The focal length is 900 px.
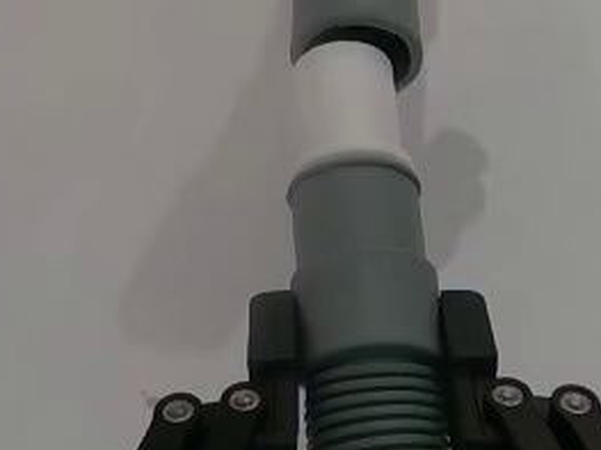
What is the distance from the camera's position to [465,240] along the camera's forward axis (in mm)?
340

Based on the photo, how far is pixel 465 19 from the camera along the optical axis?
393 mm

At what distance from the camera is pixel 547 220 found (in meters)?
0.334

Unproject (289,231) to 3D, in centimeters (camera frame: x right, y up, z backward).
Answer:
(-0.4, -0.3, -36.6)

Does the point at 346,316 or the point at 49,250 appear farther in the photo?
the point at 49,250

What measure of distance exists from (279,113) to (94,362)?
13.3cm

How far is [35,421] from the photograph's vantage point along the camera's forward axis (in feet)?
1.155

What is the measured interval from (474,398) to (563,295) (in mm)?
176

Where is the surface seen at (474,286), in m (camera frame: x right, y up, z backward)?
(0.064, -0.023, -0.329)

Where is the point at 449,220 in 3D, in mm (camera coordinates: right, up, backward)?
(58, 2, -347)

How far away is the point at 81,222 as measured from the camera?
402 mm

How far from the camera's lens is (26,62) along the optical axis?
47.1 cm

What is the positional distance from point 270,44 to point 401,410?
0.976 ft

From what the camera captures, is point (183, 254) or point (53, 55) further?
point (53, 55)

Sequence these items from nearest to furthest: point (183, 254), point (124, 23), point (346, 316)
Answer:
1. point (346, 316)
2. point (183, 254)
3. point (124, 23)

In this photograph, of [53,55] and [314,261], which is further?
[53,55]

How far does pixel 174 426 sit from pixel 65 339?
0.236 metres

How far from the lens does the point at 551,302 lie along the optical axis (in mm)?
316

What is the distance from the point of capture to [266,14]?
435mm

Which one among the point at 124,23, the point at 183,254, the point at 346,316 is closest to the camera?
the point at 346,316

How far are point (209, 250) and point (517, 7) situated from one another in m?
0.169

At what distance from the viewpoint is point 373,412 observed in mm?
152

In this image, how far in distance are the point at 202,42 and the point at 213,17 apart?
0.63 inches
